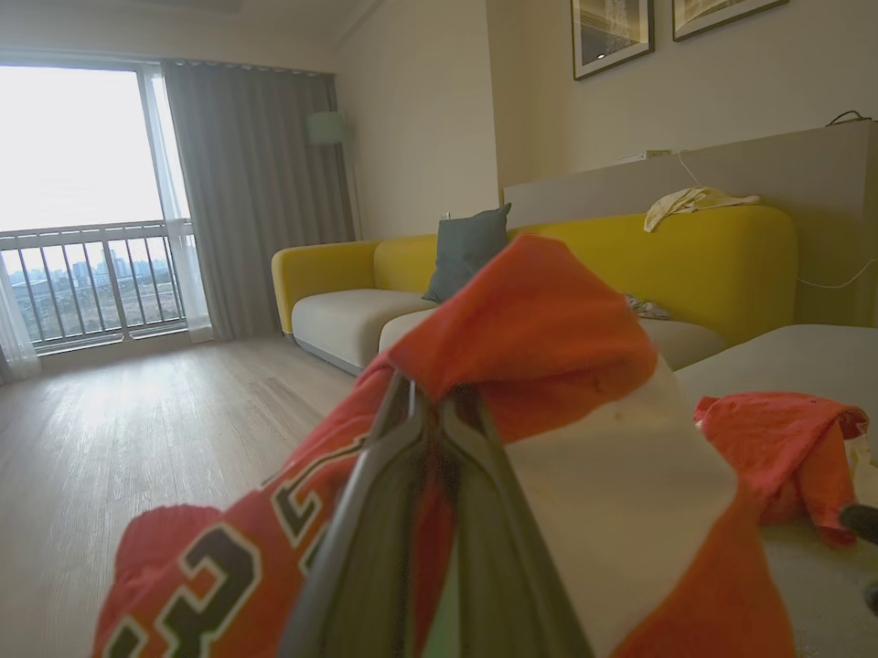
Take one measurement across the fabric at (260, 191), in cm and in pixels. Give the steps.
Actual span ≈ 117.4 cm
Edges: (188, 202), (345, 180)
Span in pixels = sqrt((345 - 188)^2 + (202 - 180)^2) = 159 px
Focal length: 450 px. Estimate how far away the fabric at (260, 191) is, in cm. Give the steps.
Distance from the camera = focal length * actual span / span in pixels = 450 * 117.4 / 159 = 332.3 cm
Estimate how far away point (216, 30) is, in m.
2.961
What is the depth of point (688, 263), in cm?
130.8
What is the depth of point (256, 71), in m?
3.223
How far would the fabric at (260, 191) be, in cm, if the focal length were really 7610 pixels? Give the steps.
Distance from the camera = focal length * actual span / span in pixels = 7610 * 117.4 / 159 = 5619.0 cm
